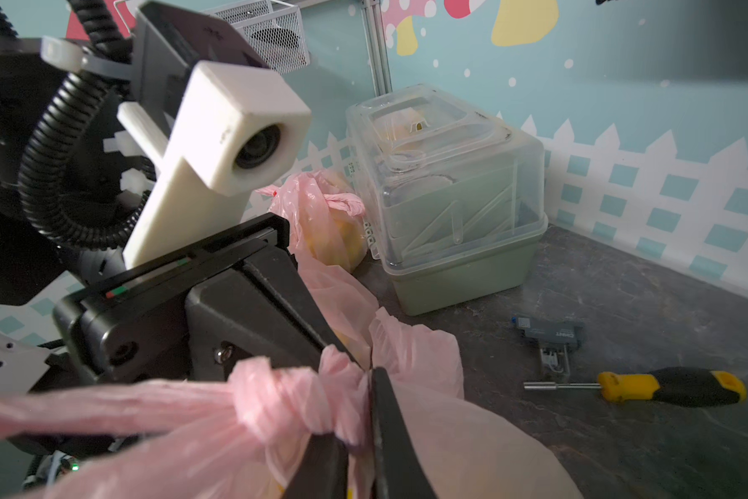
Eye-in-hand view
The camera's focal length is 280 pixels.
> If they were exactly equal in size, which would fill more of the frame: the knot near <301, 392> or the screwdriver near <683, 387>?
the knot
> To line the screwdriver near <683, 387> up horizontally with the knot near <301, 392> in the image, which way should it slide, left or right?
left
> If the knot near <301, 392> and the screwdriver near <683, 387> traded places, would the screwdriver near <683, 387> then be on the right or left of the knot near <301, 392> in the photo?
left
